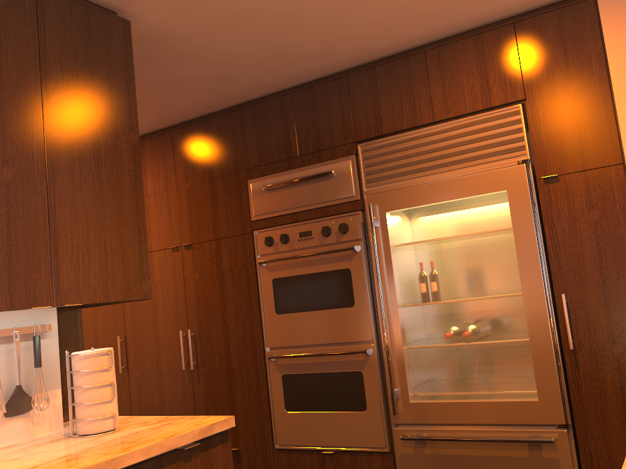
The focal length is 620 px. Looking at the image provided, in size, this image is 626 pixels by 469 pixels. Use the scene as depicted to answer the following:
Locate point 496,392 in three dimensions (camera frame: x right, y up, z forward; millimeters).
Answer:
(896, -772, 3027)

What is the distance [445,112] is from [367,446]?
184 cm

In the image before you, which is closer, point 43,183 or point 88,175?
point 43,183

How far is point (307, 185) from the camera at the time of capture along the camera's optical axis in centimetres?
363

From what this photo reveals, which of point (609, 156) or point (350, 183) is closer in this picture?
point (609, 156)

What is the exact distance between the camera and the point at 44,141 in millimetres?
2199

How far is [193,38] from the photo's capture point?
2956 millimetres

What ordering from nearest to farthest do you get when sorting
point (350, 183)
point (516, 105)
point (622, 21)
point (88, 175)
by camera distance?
1. point (88, 175)
2. point (622, 21)
3. point (516, 105)
4. point (350, 183)

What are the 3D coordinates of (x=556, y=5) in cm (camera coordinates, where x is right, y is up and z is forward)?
(118, 111, 296)

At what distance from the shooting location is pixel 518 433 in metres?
2.94

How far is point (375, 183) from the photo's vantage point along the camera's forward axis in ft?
11.2

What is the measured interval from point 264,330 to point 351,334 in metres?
0.60

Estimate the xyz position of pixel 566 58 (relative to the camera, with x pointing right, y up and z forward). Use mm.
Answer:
(1202, 834, 2891)

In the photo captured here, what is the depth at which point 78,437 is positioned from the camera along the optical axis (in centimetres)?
219

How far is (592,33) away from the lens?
283 centimetres

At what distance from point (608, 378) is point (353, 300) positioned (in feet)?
4.34

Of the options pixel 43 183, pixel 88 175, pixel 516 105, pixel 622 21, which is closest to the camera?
pixel 43 183

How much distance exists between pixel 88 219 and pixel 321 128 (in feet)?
5.46

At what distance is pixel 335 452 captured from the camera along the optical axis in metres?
3.49

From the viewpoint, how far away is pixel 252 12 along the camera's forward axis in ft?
9.02

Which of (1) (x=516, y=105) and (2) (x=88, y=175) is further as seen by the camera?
(1) (x=516, y=105)

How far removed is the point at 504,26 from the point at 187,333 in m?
2.66

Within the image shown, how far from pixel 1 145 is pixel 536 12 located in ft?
8.07
